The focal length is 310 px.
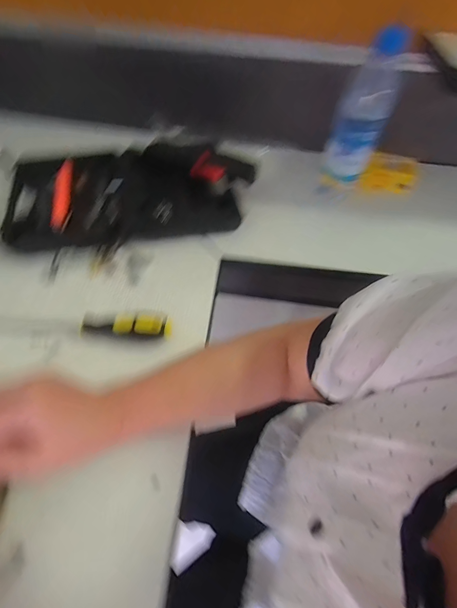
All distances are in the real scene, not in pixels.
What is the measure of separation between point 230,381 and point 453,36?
1.973 feet

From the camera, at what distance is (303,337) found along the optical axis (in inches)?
13.64

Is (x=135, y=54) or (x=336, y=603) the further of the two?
(x=135, y=54)

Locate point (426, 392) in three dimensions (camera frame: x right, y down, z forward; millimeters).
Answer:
(134, 60, 209)

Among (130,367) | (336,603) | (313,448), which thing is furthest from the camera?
(130,367)

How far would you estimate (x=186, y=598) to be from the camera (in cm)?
53.0

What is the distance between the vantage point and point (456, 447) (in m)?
0.18

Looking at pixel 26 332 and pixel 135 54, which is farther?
pixel 135 54

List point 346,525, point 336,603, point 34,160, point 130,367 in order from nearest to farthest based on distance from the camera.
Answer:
point 336,603, point 346,525, point 130,367, point 34,160

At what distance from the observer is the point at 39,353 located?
358 millimetres

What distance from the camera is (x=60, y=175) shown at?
49.6 cm

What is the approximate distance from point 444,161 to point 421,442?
2.061 feet

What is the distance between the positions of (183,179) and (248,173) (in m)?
0.10

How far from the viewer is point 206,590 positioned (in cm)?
53.9

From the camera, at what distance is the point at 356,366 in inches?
10.39

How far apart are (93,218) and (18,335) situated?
198mm

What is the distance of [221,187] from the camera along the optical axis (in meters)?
0.49

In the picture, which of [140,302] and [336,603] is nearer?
[336,603]

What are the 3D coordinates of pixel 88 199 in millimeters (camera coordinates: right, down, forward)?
(-220, -165, 483)

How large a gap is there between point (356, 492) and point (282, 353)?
154mm

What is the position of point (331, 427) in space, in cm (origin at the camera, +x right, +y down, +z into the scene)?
(8.8, 10.5, 26.2)

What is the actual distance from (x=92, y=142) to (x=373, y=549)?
66.5 cm

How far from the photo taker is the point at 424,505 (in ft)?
0.56
